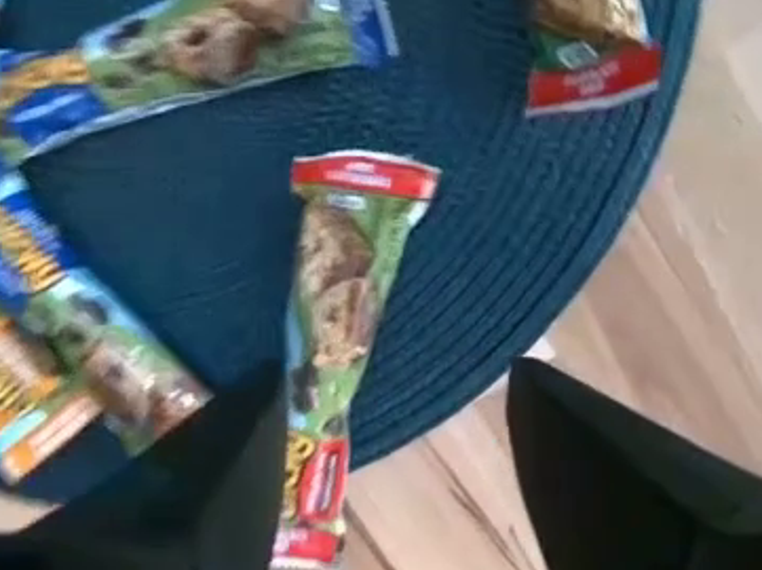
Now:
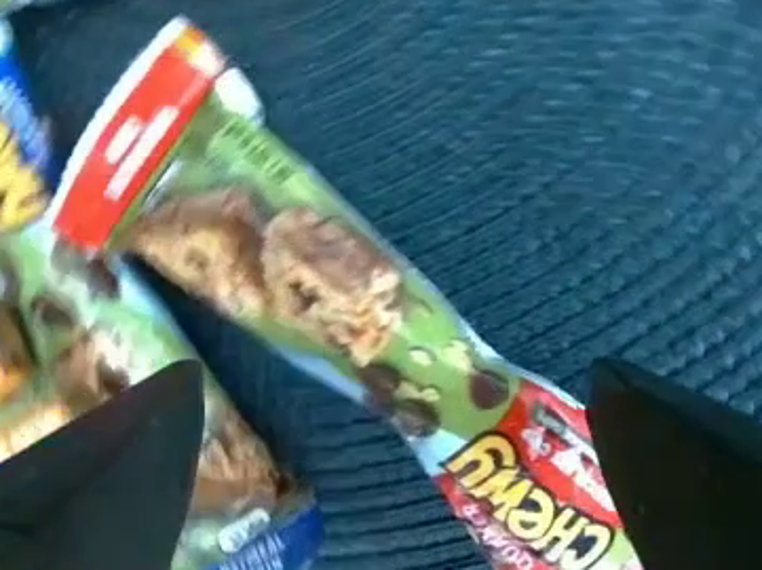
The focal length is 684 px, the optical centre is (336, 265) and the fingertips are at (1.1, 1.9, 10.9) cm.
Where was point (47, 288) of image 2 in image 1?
[67, 322]
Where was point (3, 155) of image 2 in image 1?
[30, 249]
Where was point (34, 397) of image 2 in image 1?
[70, 390]
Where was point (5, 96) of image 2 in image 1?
[26, 214]
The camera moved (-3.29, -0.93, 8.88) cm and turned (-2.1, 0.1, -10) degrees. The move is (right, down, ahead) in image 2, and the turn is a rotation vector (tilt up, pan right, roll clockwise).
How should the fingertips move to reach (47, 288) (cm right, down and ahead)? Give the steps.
Match in image 1: (67, 322)
Lens distortion: small
With the camera's turn undone = (67, 322) rotated by (2.1, -0.1, 10) degrees = (62, 249)
Shift in y = 249 − 288 = -39 px
Pixels from centre = 249 − 265 = -16 px
Depth = (focal length × move down − pixels from centre × move ahead) / shift = (684 × (-0.93) − (-16) × 8.88) / (-39) = (-636.12 − (-142.08)) / (-39) = -494.04 / (-39) = 12.7 cm
Right of the camera = (x − centre x) × depth / focal length = (47 − 336) × 12.7 / 684 = -5.4 cm
Down from the camera = (y − centre y) × depth / focal length = (288 − 265) × 12.7 / 684 = 0.4 cm
From the fingertips = (right, down, depth) − fingertips = (-5.4, 0.4, 12.7) − (1.1, 1.9, 10.9) = (-6.5, -1.5, 1.8) cm
If I closed now, would that point be between the fingertips? no
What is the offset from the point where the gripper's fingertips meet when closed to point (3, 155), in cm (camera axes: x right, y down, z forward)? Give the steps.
Match in image 1: (30, 249)
Lens distortion: small
With the camera's turn undone = (30, 249) rotated by (2.1, -0.1, 10) degrees = (37, 171)
Shift in x = 37 − 3 = 34 px
Pixels from centre = 37 − 336 = -299 px
Depth = (focal length × move right − pixels from centre × move ahead) / shift = (684 × (-3.29) − (-299) × 8.88) / 34 = (-2250.36 − (-2655.12)) / 34 = 404.76 / 34 = 11.9 cm
Right of the camera = (x − centre x) × depth / focal length = (3 − 336) × 11.9 / 684 = -5.8 cm
Down from the camera = (y − centre y) × depth / focal length = (155 − 265) × 11.9 / 684 = -1.9 cm
From the fingertips = (right, down, depth) − fingertips = (-5.8, -1.9, 11.9) − (1.1, 1.9, 10.9) = (-6.9, -3.8, 1.0) cm
If I closed now, would that point be between the fingertips? no
